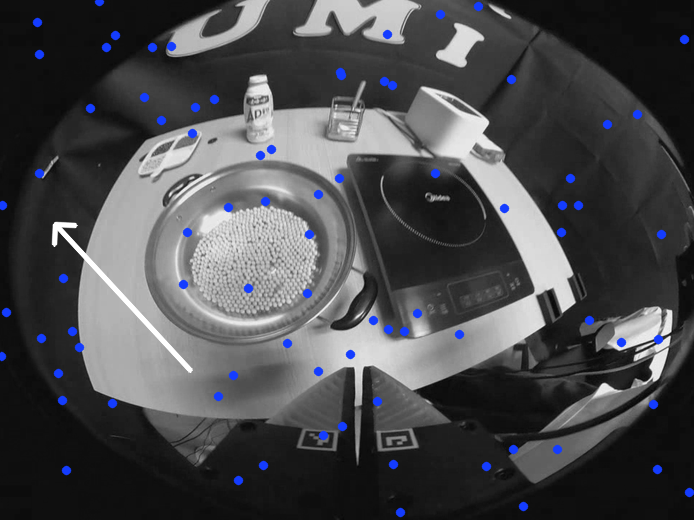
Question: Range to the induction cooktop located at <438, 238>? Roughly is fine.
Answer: 32 cm.

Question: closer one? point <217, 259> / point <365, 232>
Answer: Point <217, 259>.

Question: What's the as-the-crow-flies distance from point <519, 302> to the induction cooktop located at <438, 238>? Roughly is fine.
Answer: 23 cm.

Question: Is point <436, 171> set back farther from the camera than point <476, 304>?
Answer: Yes.

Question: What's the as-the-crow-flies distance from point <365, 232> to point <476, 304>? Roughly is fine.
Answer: 21 cm.

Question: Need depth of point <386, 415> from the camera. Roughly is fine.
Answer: 8 cm.

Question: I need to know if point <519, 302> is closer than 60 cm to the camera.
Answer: Yes.

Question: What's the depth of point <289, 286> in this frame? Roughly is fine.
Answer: 29 cm.

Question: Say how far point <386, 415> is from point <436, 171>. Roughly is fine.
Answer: 45 cm.

